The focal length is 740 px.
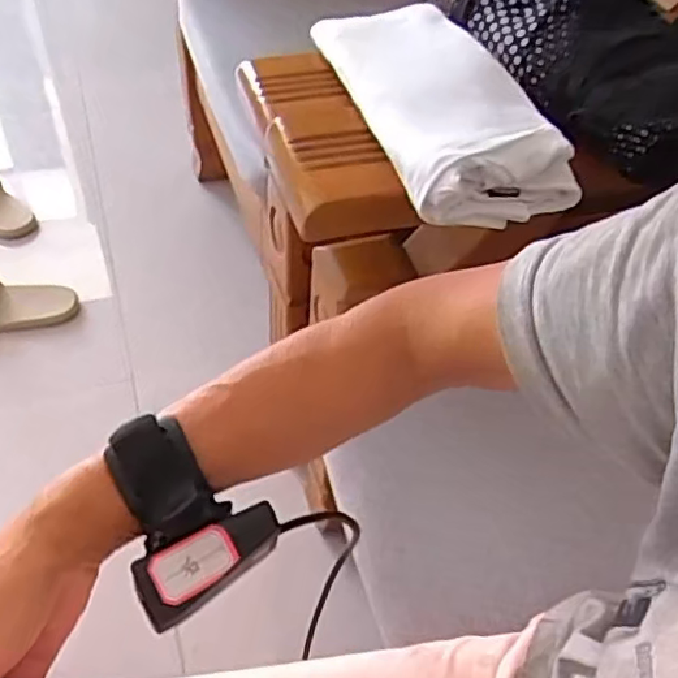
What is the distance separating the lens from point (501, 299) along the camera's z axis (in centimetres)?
29.6

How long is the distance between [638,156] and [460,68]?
158mm

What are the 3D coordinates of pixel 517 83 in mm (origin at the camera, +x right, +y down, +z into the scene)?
(147, -211, 600)

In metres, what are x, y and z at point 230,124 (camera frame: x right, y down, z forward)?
(-0.122, -0.244, 0.834)

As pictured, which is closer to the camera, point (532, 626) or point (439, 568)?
point (532, 626)

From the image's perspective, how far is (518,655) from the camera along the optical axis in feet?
1.462

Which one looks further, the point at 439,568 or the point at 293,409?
the point at 439,568

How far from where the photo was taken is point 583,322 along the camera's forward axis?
266mm

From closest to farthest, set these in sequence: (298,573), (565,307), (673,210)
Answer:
1. (673,210)
2. (565,307)
3. (298,573)

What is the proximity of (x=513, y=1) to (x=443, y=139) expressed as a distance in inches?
9.05

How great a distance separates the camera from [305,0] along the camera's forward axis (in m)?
1.217

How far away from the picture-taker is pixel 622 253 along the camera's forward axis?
26.1cm

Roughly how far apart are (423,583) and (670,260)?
35.2cm

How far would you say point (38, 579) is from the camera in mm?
323

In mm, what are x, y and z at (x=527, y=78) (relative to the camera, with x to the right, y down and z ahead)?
(159, -219, 611)

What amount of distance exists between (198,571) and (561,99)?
461 millimetres

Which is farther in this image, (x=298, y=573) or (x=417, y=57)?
(x=298, y=573)

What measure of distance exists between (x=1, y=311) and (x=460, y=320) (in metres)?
0.977

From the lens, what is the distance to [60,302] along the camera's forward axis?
3.855 ft

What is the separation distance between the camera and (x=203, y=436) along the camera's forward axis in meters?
0.346

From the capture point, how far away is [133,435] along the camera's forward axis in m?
0.341

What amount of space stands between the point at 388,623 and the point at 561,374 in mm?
303

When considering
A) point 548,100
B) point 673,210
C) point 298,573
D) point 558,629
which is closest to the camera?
point 673,210
